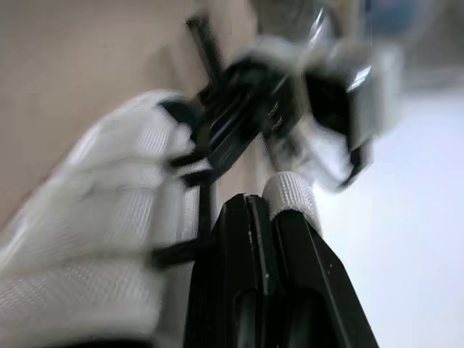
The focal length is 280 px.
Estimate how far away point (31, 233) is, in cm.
8.3
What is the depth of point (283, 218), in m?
0.070
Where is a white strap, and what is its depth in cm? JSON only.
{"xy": [289, 197], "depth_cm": 7.6}
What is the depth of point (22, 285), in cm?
6.8
